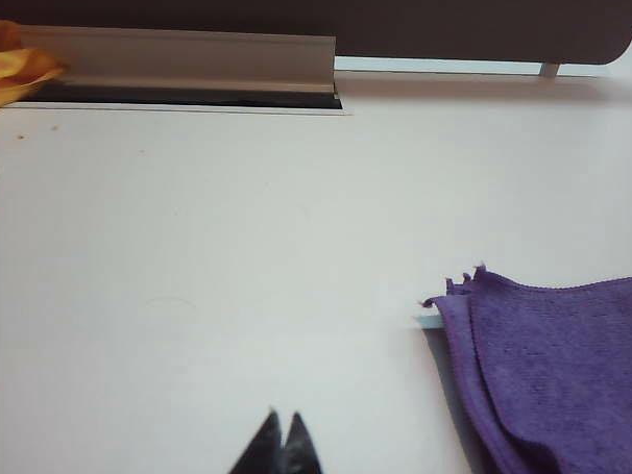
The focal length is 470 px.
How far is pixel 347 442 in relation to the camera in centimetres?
21.5

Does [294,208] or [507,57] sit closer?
[294,208]

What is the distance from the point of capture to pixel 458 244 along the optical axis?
1.124 ft

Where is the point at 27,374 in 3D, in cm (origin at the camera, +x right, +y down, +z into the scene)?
(-14.2, 6.8, 23.8)

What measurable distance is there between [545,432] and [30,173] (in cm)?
40.7

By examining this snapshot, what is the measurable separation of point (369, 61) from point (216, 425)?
0.57 metres

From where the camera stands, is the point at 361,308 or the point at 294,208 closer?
the point at 361,308

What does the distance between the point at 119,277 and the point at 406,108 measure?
0.38 metres

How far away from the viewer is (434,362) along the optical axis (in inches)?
10.03

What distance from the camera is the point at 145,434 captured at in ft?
0.70

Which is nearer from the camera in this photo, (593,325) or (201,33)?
(593,325)

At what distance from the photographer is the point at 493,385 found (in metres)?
0.23

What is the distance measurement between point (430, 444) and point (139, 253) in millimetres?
215

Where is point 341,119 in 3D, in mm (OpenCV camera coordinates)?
(28, -129, 519)

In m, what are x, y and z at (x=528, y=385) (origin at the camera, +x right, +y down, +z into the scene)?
(0.103, 0.073, 0.228)

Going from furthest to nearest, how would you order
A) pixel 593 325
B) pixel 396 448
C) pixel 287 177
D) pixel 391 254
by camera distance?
pixel 287 177
pixel 391 254
pixel 593 325
pixel 396 448

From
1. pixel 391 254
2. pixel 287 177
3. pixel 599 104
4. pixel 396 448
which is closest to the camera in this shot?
pixel 396 448

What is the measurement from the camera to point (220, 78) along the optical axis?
59.9cm

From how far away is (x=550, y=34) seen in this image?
2.069 feet

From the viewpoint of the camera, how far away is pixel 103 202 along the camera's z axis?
0.36 metres

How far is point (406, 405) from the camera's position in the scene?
232mm

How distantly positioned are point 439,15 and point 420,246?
0.40 m

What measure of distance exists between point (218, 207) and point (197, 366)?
5.95 inches
